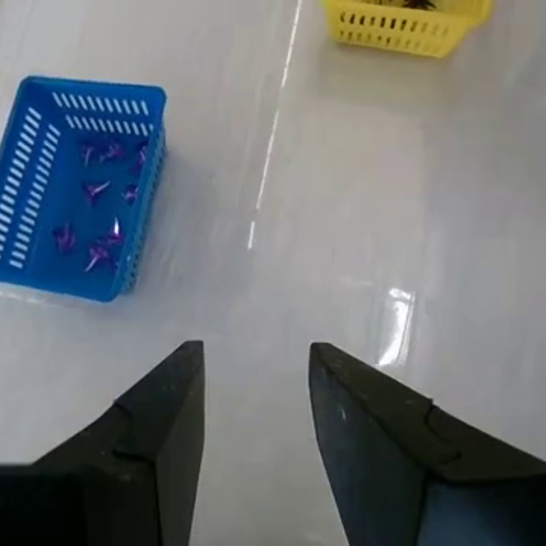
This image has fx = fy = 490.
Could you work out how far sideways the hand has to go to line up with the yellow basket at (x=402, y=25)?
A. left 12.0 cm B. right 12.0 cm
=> B
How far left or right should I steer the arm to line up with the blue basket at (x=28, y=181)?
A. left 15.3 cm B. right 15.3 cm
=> A
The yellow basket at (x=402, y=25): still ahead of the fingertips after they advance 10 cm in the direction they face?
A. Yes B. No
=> A
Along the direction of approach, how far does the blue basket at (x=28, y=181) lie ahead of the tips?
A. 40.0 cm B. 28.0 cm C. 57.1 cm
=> B
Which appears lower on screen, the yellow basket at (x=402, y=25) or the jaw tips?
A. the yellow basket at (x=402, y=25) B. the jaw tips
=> B
